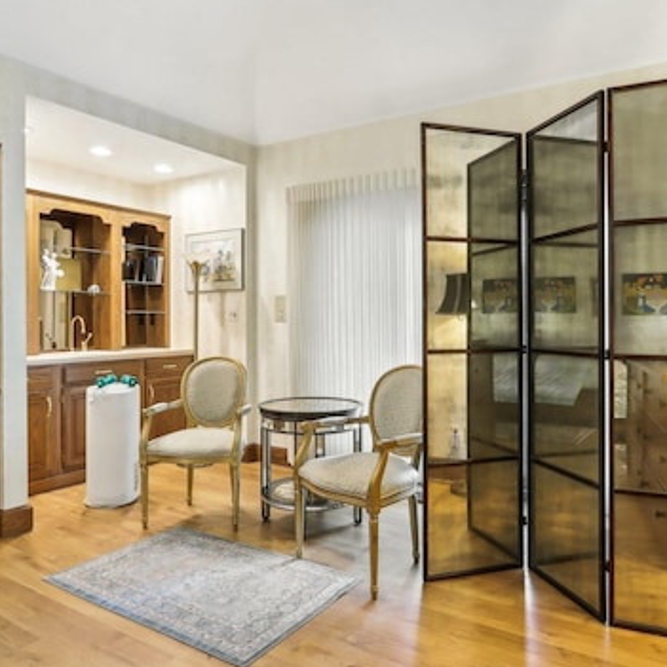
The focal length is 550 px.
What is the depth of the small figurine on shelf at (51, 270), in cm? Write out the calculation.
Edges: (49, 250), (48, 291)
True size ≈ 34.2 cm
Size in the image = sqrt((49 - 48)^2 + (291 - 250)^2) = 41 px
Distance = focal length * true size / size in the image = 550 * 34.2 / 41 = 458.8 cm
